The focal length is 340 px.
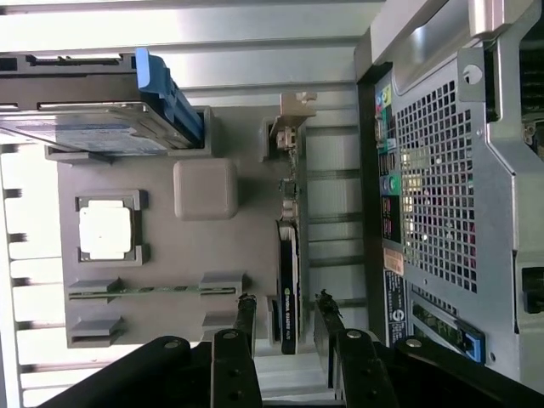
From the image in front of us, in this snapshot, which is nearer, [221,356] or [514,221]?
[221,356]

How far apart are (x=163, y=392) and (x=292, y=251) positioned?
0.14 m

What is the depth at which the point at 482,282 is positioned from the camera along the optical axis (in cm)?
16.0

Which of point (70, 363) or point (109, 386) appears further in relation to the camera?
point (70, 363)

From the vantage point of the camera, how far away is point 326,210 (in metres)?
0.30

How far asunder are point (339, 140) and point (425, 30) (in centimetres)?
11.8

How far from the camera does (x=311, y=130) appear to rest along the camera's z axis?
303 mm

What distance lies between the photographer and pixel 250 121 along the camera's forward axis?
0.29m

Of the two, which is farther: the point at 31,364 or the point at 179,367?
the point at 31,364

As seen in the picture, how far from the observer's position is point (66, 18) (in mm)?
295

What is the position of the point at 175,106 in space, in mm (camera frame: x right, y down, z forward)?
(-52, -55, 182)

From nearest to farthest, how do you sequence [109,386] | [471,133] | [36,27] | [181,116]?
[109,386] < [471,133] < [181,116] < [36,27]

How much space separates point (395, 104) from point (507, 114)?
103 millimetres

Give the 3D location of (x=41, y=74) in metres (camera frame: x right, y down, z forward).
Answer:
(-0.099, -0.057, 0.142)

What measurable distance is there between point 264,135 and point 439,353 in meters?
0.20

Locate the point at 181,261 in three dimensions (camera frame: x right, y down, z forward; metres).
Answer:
(-0.079, 0.047, 0.296)

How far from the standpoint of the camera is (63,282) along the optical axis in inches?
11.50

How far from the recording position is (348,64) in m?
0.30

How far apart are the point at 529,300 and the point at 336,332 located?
91mm

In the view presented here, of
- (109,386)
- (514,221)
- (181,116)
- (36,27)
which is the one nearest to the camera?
(109,386)

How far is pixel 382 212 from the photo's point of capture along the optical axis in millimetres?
285

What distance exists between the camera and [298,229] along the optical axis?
0.22m

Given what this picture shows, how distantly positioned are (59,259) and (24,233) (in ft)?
0.13
